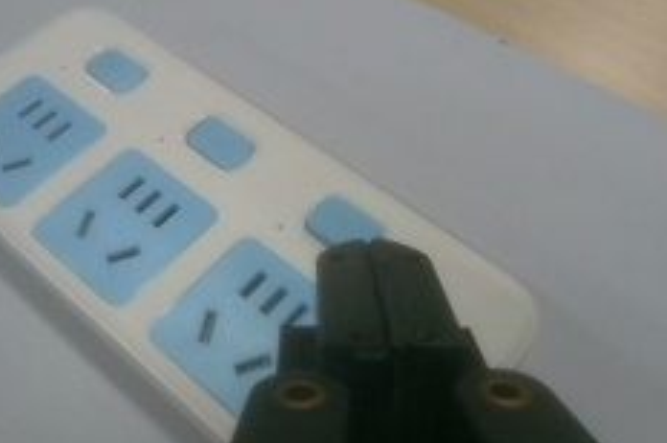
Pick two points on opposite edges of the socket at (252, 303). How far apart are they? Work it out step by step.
Real size ≈ 3.5 cm
Endpoints: (188, 376), (290, 262)
Size in the image = √((290 − 188)² + (376 − 262)²) = 153 px
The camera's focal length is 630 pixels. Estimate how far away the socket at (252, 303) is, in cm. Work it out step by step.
Depth = focal length × real size ÷ size in the image = 630 × 3.5 ÷ 153 = 14.4 cm
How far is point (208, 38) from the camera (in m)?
0.230
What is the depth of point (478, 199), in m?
0.194
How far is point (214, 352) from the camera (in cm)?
13.7
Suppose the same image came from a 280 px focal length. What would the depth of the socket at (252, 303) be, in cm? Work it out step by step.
Depth = focal length × real size ÷ size in the image = 280 × 3.5 ÷ 153 = 6.4 cm
